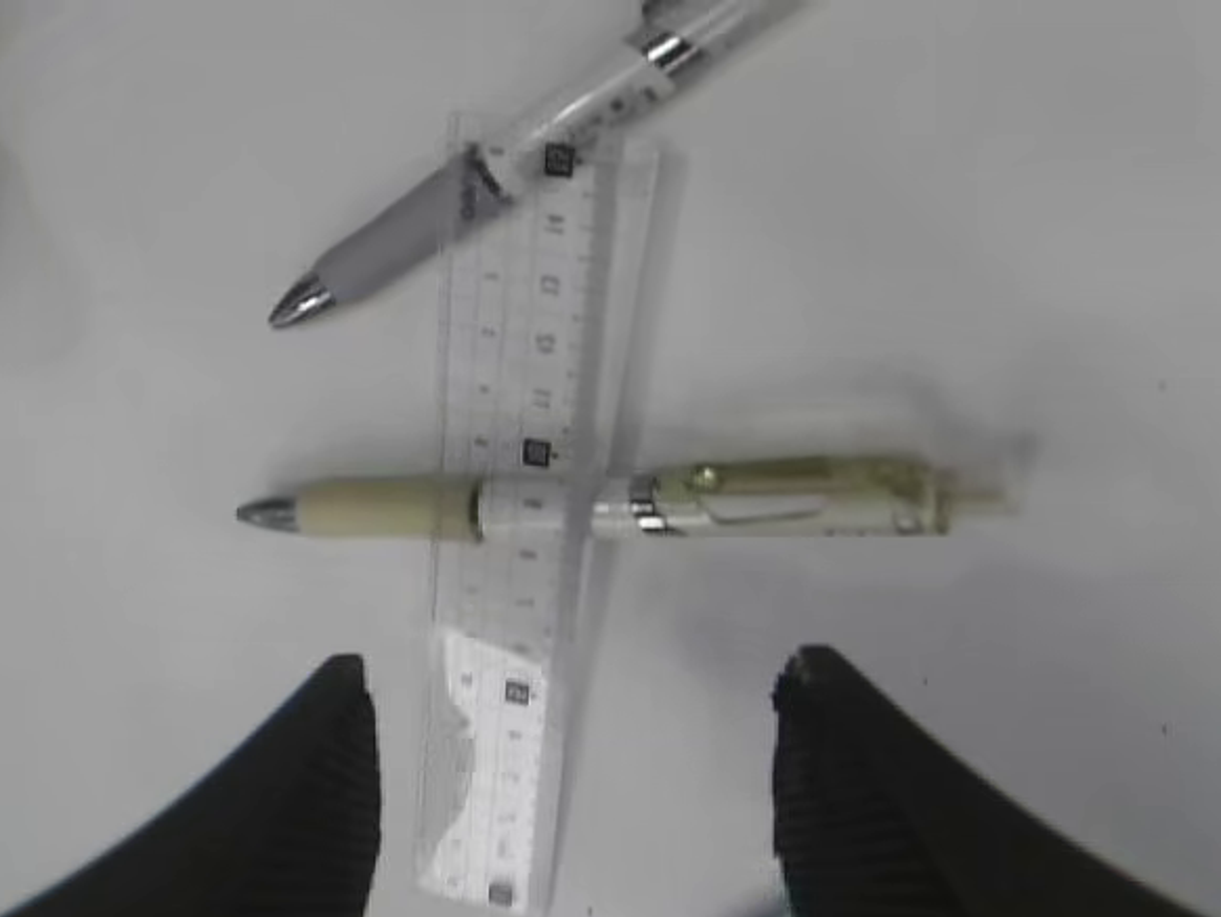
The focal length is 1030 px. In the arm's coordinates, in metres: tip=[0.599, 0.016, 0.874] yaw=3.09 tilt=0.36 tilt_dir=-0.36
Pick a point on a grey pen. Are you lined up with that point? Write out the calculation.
Grey pen: pixel (512, 171)
Spot straight below the gripper: (696, 484)
Error right in the image ≈ -0.038 m
Error up in the image ≈ 0.054 m
Image right, in the arm's axes = (cos(yaw), sin(yaw)) = (cos(3.09), sin(3.09)) = (-0.999, 0.052)
Image up, in the arm's axes = (-sin(yaw), cos(yaw)) = (-0.052, -0.999)
Move = error right * image right + error up * image up = -0.038 * (-0.999, 0.052) + 0.054 * (-0.052, -0.999) = (0.035, -0.056) m
Target = tip + move = (0.599, 0.016) + (0.035, -0.056) = (0.634, -0.040) m
Length of the move = sqrt(0.035^2 + (-0.056)^2) = 0.066 m
Lined up (within 0.02 m)? 0.066 >= 0.02, so no
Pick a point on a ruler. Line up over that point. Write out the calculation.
Ruler: pixel (525, 632)
Spot straight below the gripper: (696, 484)
Error right in the image ≈ -0.033 m
Error up in the image ≈ -0.036 m
Image right, in the arm's axes = (cos(yaw), sin(yaw)) = (cos(3.09), sin(3.09)) = (-0.999, 0.052)
Image up, in the arm's axes = (-sin(yaw), cos(yaw)) = (-0.052, -0.999)
Move = error right * image right + error up * image up = -0.033 * (-0.999, 0.052) + (-0.036) * (-0.052, -0.999) = (0.035, 0.034) m
Target = tip + move = (0.599, 0.016) + (0.035, 0.034) = (0.634, 0.050) m
Length of the move = sqrt(0.035^2 + 0.034^2) = 0.049 m
Lined up before the move (within 0.02 m)? 0.049 >= 0.02, so no
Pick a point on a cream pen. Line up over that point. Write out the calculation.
Cream pen: pixel (619, 504)
Spot straight below the gripper: (696, 484)
Error right in the image ≈ -0.015 m
Error up in the image ≈ -0.006 m
Image right, in the arm's axes = (cos(yaw), sin(yaw)) = (cos(3.09), sin(3.09)) = (-0.999, 0.052)
Image up, in the arm's axes = (-sin(yaw), cos(yaw)) = (-0.052, -0.999)
Move = error right * image right + error up * image up = -0.015 * (-0.999, 0.052) + (-0.006) * (-0.052, -0.999) = (0.015, 0.005) m
Target = tip + move = (0.599, 0.016) + (0.015, 0.005) = (0.614, 0.021) m
Length of the move = sqrt(0.015^2 + 0.005^2) = 0.016 m
Lined up before the move (within 0.02 m)? 0.016 < 0.02, so yes
